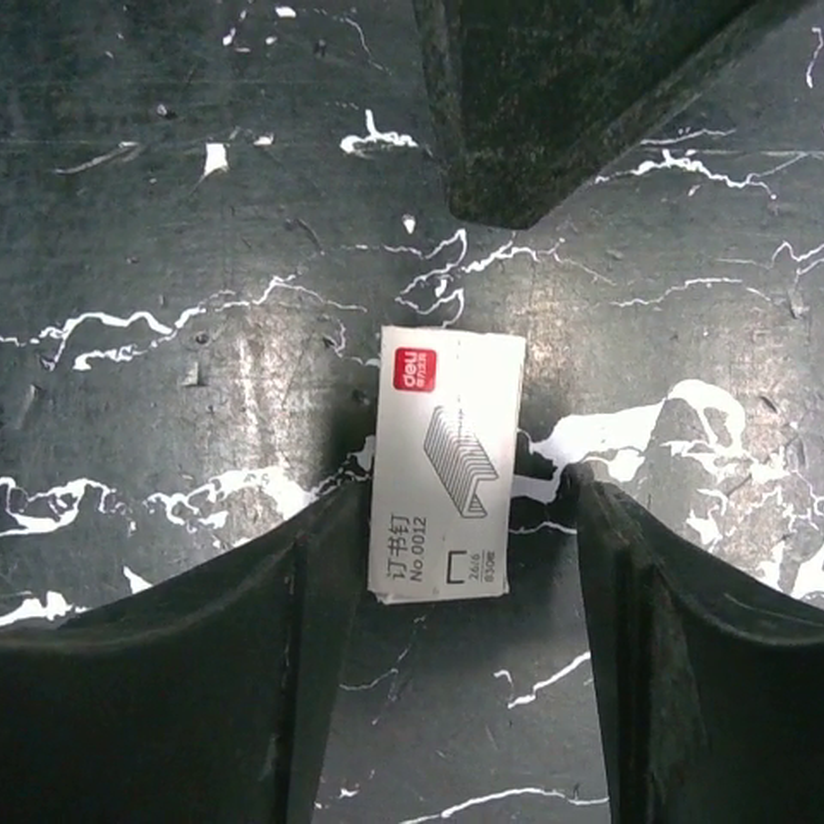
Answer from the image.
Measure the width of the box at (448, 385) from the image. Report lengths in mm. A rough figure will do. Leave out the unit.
28
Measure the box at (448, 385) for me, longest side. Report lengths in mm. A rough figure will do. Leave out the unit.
54
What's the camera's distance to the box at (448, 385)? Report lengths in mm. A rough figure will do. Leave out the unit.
133
